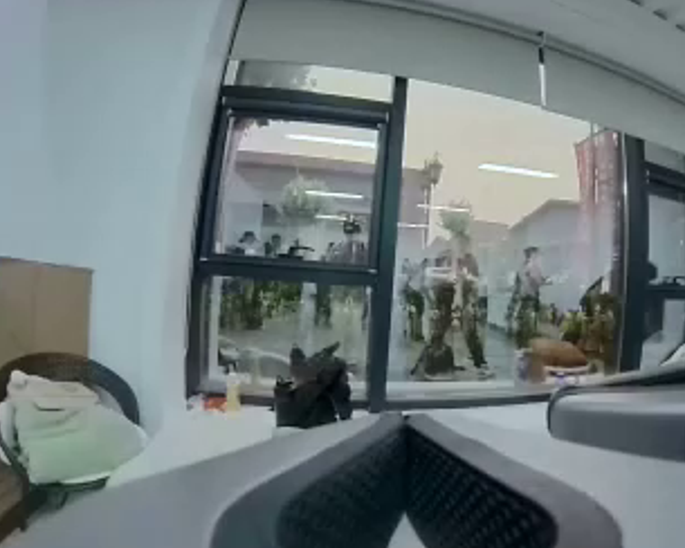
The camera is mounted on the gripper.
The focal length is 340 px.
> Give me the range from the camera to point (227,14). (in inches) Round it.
The depth is 57 in.
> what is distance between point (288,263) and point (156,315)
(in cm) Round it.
It's about 63 cm.
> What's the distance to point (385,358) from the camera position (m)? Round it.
Approximately 1.63 m.
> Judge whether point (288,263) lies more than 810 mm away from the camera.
Yes.
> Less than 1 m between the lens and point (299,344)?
No.
